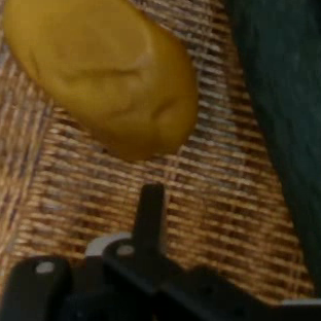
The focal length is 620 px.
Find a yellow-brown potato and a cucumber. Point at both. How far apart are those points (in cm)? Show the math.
Yellow-brown potato: at (103, 65), depth ≈ 22.6 cm
Cucumber: at (308, 115), depth ≈ 21.9 cm
Gap across the image ≈ 7.5 cm
Depth gap = 22.6 − 21.9 = 0.7 cm
Total distance = √(gap across the image² + depth gap²) = √(7.5² + 0.7²) = 7.5 cm
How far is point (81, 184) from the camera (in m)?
0.272
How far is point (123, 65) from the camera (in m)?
0.225
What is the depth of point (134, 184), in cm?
26.7
